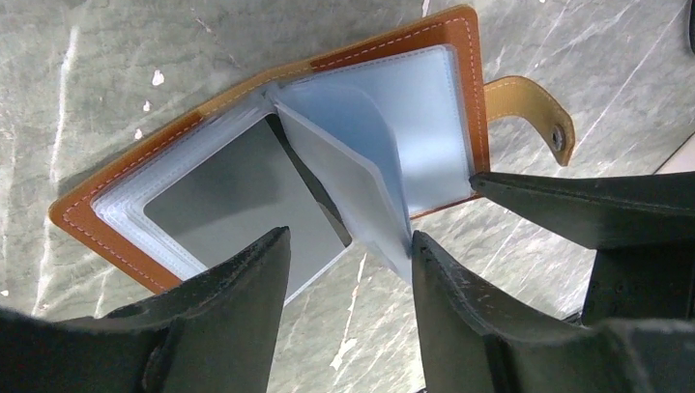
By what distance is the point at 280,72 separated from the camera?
146 mm

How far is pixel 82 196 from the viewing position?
140 mm

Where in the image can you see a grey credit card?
(239,190)

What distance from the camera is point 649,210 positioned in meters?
0.147

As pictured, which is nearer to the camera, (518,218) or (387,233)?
(387,233)

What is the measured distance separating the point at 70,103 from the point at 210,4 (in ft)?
0.169

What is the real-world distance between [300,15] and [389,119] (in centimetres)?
4.7

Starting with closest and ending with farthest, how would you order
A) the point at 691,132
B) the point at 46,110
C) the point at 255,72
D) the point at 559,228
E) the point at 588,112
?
1. the point at 46,110
2. the point at 255,72
3. the point at 559,228
4. the point at 588,112
5. the point at 691,132

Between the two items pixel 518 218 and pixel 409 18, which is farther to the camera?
pixel 518 218

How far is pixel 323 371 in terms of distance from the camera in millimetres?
296

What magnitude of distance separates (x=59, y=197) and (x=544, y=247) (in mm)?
350

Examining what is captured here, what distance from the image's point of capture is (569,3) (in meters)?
0.201

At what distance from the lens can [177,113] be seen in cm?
14.4

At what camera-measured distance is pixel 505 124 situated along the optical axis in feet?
0.766

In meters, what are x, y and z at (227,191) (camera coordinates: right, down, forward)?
(-0.044, -0.002, 0.157)

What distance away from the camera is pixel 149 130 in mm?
143

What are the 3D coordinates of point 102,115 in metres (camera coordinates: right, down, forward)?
(-0.077, -0.026, 0.133)

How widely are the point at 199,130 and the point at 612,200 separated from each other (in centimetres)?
15.4
